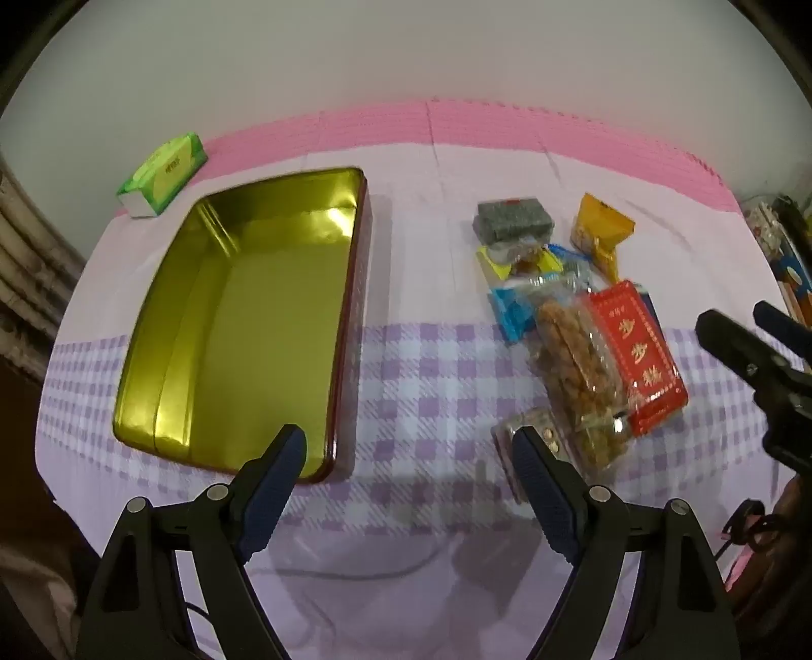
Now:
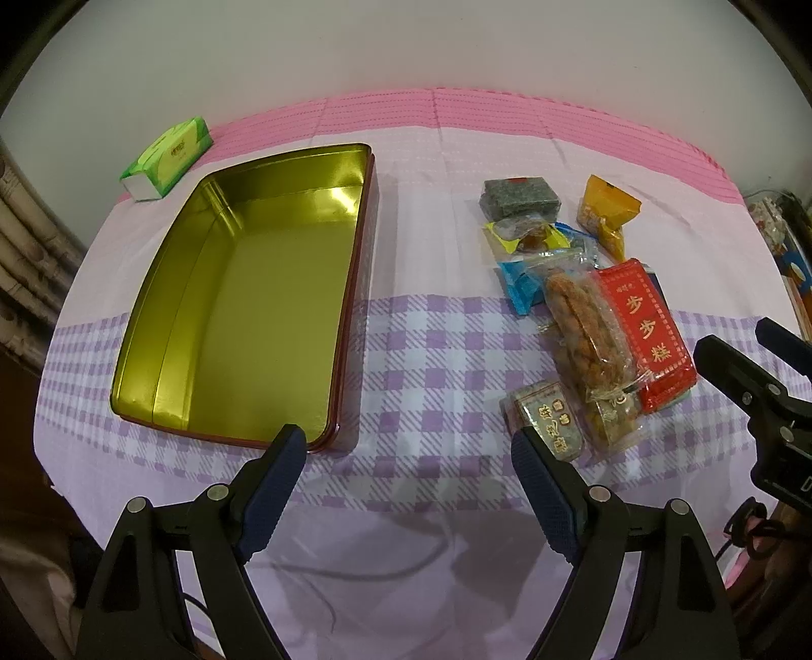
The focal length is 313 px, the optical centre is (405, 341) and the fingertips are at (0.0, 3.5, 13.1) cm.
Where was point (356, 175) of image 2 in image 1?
[349, 198]
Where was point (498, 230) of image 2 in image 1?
[491, 254]
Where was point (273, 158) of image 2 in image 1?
[267, 181]
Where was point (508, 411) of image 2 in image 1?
[500, 438]
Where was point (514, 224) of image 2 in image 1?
[507, 248]
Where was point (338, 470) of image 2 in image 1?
[336, 495]
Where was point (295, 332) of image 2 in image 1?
[291, 359]
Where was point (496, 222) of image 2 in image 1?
[489, 246]
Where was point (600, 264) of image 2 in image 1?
[593, 287]
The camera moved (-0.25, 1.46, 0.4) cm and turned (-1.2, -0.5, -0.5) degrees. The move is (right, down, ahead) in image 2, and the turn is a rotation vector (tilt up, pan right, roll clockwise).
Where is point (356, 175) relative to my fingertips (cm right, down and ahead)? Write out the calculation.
Match in image 1: (349, 198)
Lens distortion: too large to triangulate
Estimated depth: about 24.8 cm
Right of the camera: about -4.4 cm
Down from the camera: about -14.8 cm
From the fingertips = (right, down, depth) - fingertips = (-4.4, -14.8, 24.8) - (0.0, 3.5, 13.1) = (-4.4, -18.3, 11.7) cm
Between the fingers? no
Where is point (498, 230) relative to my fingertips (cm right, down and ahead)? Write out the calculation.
Match in image 1: (491, 254)
Lens distortion: too large to triangulate
Estimated depth: about 22.2 cm
Right of the camera: about 7.1 cm
Down from the camera: about -8.5 cm
From the fingertips = (right, down, depth) - fingertips = (7.1, -8.5, 22.2) - (0.0, 3.5, 13.1) = (7.1, -12.0, 9.1) cm
Between the fingers? no
